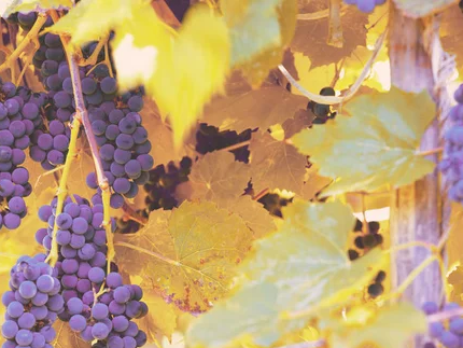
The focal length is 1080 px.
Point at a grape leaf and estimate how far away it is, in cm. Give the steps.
Position in the image: (290, 276)
Edges: (204, 345), (354, 222)
Span in pixels = sqrt((354 - 204)**2 + (345 - 222)**2) = 194 px
Actual span ~ 14.5 cm
Distance = focal length * actual span / span in pixels = 1080 * 14.5 / 194 = 80.7 cm
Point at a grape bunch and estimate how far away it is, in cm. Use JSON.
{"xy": [4, 149], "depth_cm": 101.1}
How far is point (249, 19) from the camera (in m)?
0.825
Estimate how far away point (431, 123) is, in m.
0.846
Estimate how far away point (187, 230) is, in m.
1.055
